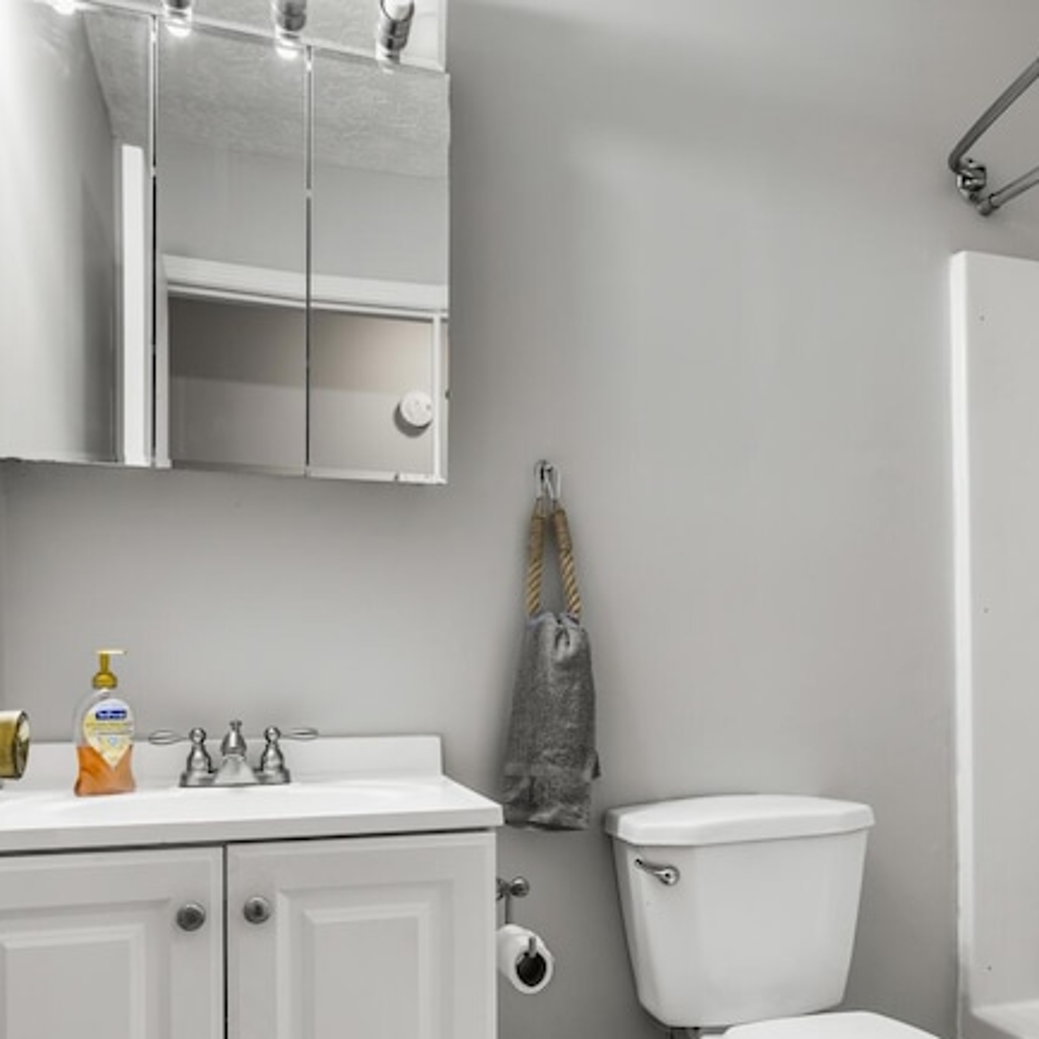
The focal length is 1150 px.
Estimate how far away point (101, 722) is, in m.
1.52
